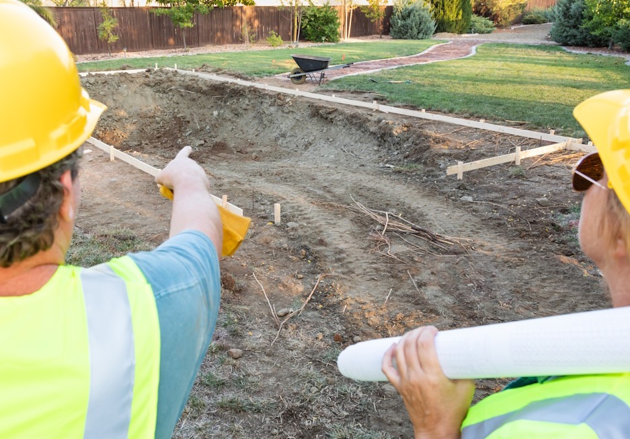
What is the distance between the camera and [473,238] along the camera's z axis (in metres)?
6.81

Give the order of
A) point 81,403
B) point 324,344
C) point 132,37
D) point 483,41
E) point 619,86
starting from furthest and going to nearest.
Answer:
point 483,41 > point 132,37 > point 619,86 > point 324,344 > point 81,403

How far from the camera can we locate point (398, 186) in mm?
8755

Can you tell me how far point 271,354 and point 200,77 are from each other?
44.2 ft

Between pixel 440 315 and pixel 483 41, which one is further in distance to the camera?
pixel 483 41

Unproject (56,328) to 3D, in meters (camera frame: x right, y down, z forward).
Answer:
(-0.50, 0.21, 1.10)

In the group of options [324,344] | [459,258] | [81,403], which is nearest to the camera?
[81,403]

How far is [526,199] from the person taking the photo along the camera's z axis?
25.7 ft

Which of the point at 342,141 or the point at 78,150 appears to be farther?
the point at 342,141

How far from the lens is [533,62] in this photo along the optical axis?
23.0 meters

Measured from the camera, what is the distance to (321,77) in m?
16.1

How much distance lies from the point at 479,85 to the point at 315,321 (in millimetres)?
13178

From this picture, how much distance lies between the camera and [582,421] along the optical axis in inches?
41.5

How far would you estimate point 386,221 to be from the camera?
712 cm

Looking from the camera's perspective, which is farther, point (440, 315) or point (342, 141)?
point (342, 141)

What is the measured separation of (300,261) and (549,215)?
3.38 metres

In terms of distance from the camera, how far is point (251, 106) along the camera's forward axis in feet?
47.7

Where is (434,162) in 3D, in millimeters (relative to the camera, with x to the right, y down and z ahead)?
(2026, -964, 9595)

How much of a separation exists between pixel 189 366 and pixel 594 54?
30.0 metres

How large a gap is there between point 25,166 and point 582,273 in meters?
5.87

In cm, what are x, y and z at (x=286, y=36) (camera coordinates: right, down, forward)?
(-181, -1167, 3595)

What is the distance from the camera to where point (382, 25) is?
139 ft

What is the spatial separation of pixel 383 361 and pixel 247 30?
108ft
